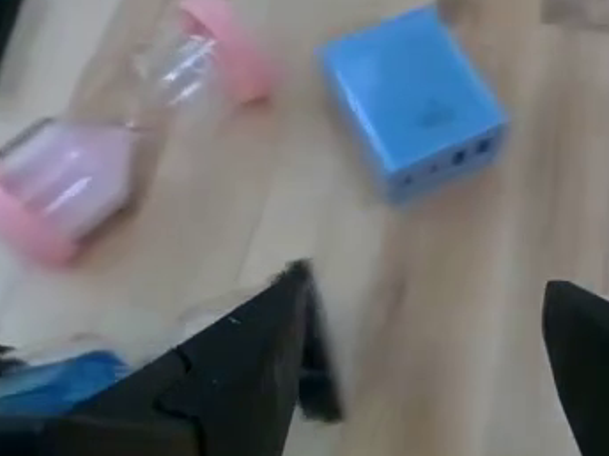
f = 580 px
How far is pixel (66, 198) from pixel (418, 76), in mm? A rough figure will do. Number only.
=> 119
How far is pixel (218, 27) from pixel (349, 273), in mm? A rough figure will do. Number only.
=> 92
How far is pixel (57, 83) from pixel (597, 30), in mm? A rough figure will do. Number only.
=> 219
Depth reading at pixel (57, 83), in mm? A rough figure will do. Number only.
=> 242
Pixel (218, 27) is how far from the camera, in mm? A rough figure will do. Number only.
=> 189
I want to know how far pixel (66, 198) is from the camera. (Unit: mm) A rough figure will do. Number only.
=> 187
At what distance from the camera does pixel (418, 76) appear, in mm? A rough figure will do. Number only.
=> 187
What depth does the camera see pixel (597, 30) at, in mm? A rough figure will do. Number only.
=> 215
